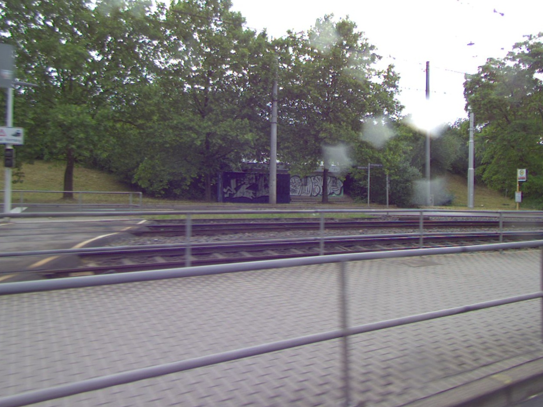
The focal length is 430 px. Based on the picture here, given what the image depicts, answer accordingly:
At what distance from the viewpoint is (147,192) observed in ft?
132

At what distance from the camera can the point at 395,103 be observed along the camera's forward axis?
35686 millimetres

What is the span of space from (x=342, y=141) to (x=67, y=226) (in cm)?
2232

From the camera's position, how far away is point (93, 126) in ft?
79.5

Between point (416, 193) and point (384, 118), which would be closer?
point (416, 193)

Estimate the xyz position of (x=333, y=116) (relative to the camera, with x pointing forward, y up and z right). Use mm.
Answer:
(30560, 6015, 4408)

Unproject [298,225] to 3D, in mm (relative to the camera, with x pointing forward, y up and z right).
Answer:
(14830, -728, 915)

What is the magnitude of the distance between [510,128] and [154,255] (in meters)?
39.1

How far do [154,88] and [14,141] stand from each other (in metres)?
15.5

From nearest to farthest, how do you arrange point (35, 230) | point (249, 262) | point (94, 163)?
point (249, 262) < point (35, 230) < point (94, 163)

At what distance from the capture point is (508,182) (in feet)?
141

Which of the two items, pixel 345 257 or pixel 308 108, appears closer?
pixel 345 257

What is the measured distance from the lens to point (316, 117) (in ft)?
99.1

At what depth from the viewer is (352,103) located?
1262 inches

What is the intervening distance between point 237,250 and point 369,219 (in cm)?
1017

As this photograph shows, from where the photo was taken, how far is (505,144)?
39364 mm

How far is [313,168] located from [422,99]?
16.9 metres

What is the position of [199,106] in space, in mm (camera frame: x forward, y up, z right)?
(33849, 7469, -5810)

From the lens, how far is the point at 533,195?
4075 cm

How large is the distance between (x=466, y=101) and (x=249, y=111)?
25.3m

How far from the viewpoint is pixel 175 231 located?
12422 millimetres

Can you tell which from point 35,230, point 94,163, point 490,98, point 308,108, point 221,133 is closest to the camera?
point 35,230

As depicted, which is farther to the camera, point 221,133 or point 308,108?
point 308,108
